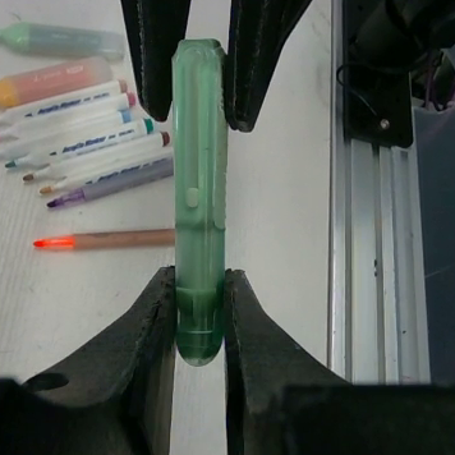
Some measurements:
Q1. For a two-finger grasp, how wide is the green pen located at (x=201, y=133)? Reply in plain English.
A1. It's about 1.3 cm across.

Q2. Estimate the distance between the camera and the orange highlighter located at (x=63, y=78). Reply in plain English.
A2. Close to 37.5 cm.

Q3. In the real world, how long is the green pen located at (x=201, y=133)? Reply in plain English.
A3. I'd put the green pen located at (x=201, y=133) at 8.2 cm.

